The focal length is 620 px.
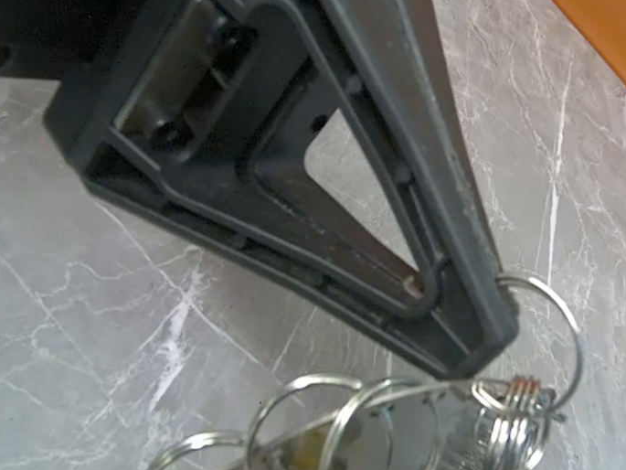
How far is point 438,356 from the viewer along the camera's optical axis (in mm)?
103

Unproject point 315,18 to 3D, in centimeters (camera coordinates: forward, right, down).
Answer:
(9.7, 0.1, -3.2)

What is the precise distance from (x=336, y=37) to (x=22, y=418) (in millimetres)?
217

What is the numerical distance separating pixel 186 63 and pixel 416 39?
39 mm

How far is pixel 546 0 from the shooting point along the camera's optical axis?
0.689 metres

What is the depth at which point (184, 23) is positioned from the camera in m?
0.104

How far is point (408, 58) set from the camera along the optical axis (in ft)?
0.334

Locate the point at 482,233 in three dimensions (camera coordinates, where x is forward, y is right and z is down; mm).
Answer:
(99, 29, 0)

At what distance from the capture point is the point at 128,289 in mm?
307

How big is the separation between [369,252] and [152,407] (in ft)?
0.612

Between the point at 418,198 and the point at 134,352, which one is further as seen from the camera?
the point at 134,352

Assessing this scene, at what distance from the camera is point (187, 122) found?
0.120m

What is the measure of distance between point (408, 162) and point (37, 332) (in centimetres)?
22.9

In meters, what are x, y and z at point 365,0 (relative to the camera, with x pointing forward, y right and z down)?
(0.097, 0.009, -0.035)

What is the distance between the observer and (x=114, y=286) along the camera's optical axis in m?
0.306

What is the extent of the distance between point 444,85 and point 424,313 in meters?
0.039

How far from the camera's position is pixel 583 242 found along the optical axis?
1.409 ft

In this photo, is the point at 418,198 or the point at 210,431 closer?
the point at 418,198

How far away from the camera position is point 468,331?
0.100 m
